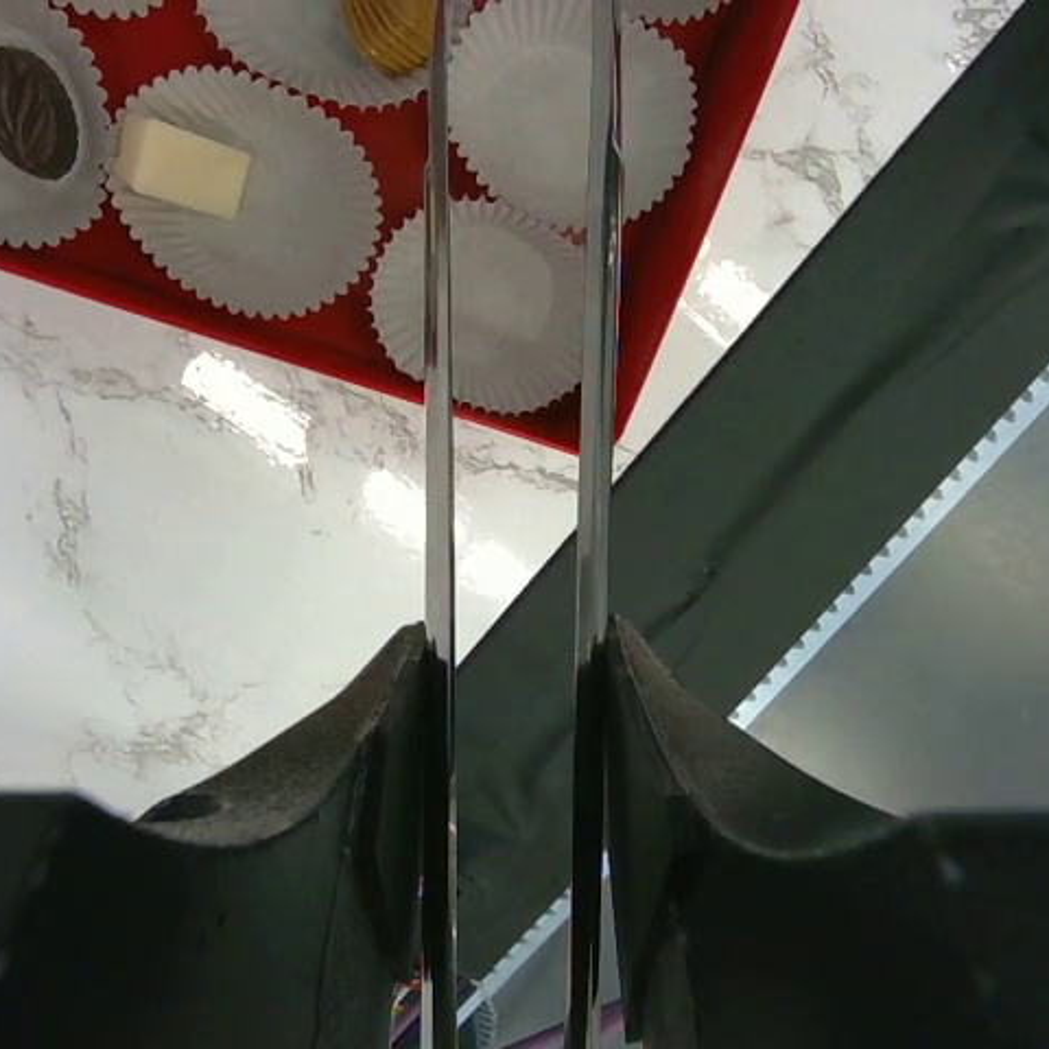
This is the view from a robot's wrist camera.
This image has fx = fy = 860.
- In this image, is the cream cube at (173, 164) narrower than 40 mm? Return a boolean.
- true
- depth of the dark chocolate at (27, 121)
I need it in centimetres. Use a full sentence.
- In camera coordinates, the dark chocolate at (27, 121) has a depth of 25.0 cm.
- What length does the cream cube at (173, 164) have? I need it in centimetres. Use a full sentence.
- The actual length of the cream cube at (173, 164) is close to 3.5 cm.
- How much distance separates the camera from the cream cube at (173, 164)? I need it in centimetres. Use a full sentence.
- From where the picture was taken, the cream cube at (173, 164) is about 24.9 cm away.
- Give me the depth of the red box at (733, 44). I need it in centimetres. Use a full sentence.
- The z-distance from the camera to the red box at (733, 44) is 26.1 cm.
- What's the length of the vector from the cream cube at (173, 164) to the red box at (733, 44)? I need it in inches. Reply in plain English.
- Straight-line distance, the cream cube at (173, 164) to the red box at (733, 44): 6.8 in.
